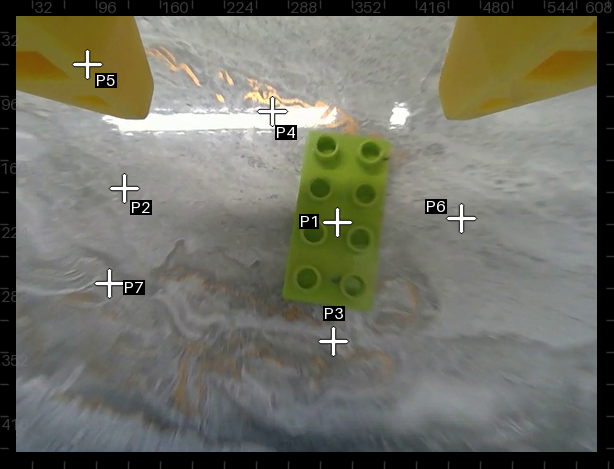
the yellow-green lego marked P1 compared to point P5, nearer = Point P5
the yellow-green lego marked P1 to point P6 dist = 5.0 cm
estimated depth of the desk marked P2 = 14.3 cm
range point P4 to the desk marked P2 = 6.8 cm
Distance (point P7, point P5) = 9.3 cm
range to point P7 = 13.6 cm
